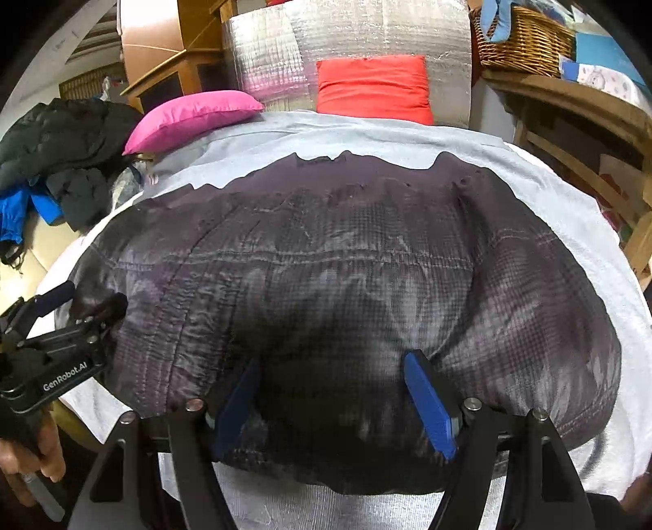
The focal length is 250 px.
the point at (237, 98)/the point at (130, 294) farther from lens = point at (237, 98)
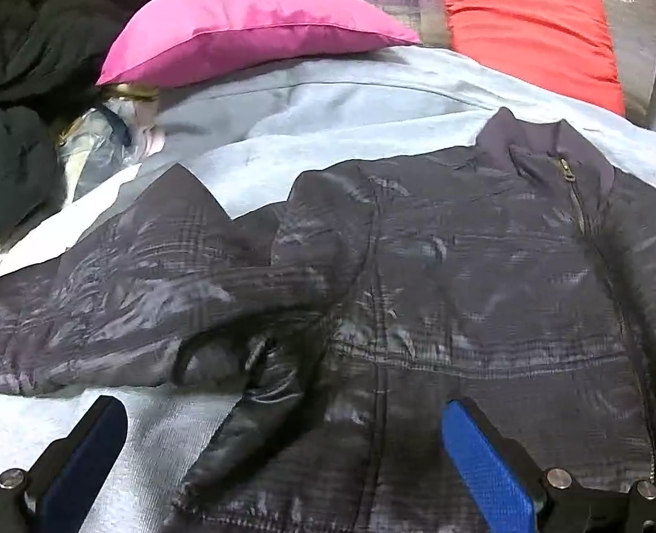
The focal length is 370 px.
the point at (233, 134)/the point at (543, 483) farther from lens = point at (233, 134)
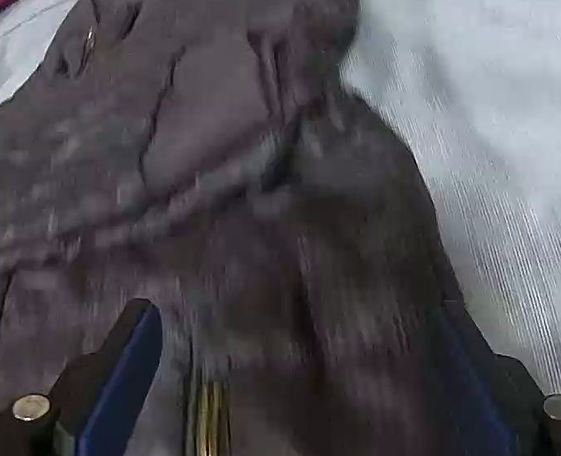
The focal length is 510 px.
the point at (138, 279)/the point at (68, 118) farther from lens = point at (68, 118)
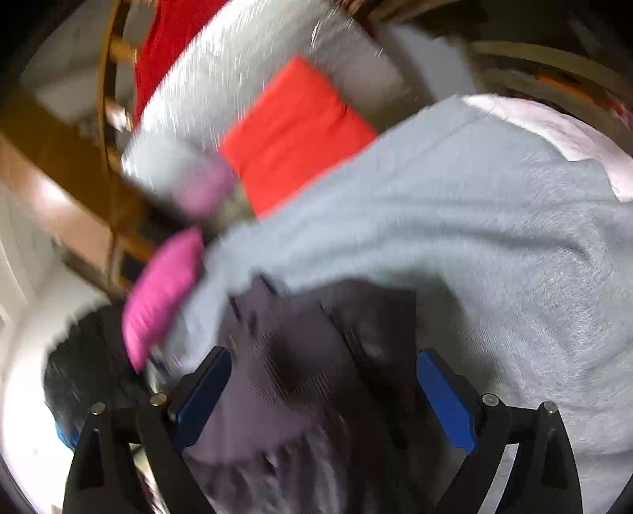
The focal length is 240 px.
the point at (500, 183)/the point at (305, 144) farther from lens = point at (305, 144)
